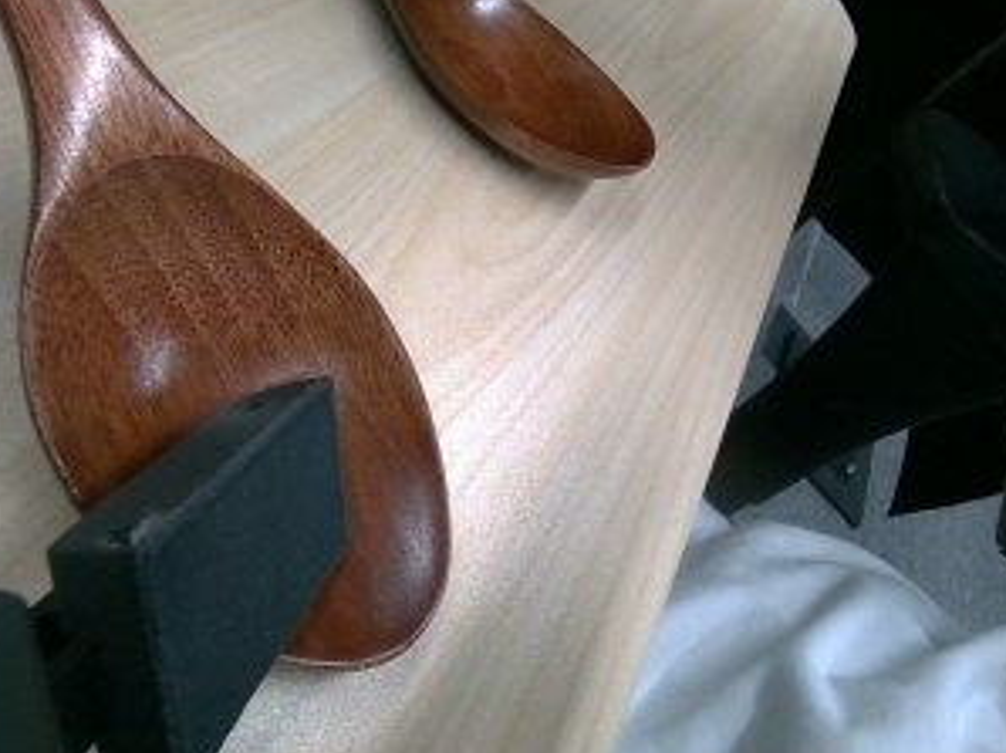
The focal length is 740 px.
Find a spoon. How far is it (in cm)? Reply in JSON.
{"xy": [197, 302], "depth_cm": 7.8}
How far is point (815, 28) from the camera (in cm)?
34.2
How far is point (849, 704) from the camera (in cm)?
20.0
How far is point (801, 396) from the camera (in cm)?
39.3
